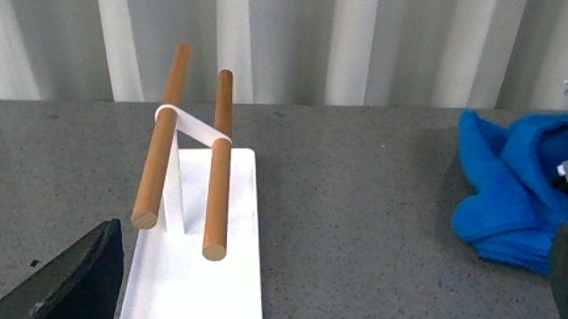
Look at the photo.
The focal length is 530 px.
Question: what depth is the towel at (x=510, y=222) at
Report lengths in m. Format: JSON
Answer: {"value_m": 0.43}

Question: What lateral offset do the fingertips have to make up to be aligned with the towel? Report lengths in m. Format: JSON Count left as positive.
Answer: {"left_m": -0.18}

